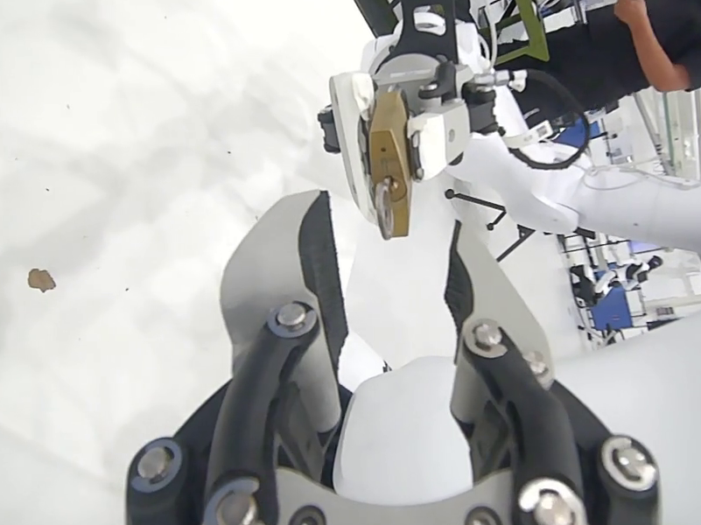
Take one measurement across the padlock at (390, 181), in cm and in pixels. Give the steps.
Real span: about 5.4 cm
Edges: (384, 91), (395, 236)
Span in pixels = sqrt((395 - 384)^2 + (236 - 91)^2) = 145 px
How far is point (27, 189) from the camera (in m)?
0.223
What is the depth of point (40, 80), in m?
0.238
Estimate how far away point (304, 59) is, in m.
0.487
